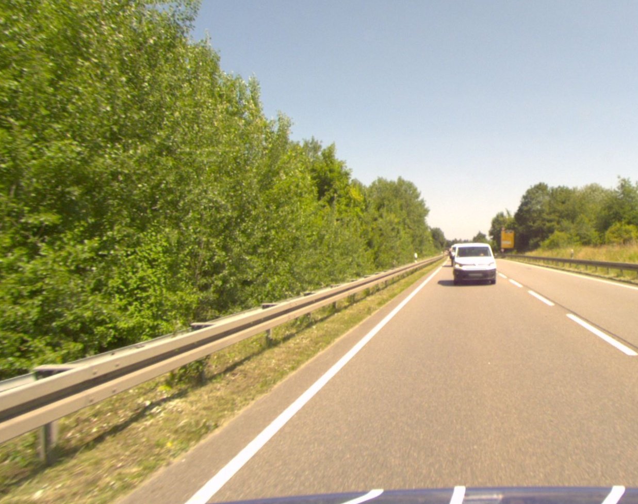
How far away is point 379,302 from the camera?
1448 cm

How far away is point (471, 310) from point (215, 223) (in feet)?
21.1

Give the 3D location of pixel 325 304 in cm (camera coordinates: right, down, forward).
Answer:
(25, 106, 988)

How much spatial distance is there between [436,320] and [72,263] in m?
7.01

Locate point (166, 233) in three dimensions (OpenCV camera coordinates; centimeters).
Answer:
(-279, -35, 1080)

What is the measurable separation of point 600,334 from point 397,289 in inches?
440

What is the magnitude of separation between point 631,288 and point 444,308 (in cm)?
782

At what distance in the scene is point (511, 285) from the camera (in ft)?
60.2

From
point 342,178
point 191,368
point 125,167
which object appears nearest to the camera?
point 191,368

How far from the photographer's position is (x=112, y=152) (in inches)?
305

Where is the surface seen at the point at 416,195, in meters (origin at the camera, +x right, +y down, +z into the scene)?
(15.86, -8.87, 73.03)

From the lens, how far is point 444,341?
8173 millimetres

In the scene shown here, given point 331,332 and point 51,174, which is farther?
point 331,332

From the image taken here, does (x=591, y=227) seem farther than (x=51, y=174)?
Yes

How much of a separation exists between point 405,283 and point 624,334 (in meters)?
14.6

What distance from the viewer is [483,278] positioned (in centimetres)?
1971

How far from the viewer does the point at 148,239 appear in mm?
8877

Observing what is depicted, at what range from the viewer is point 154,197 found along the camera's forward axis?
26.4 ft

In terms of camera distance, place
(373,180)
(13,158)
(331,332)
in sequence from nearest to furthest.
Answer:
(13,158)
(331,332)
(373,180)

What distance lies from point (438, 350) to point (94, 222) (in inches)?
204

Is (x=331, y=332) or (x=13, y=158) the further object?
(x=331, y=332)

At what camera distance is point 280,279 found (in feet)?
45.1

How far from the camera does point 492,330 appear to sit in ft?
28.4
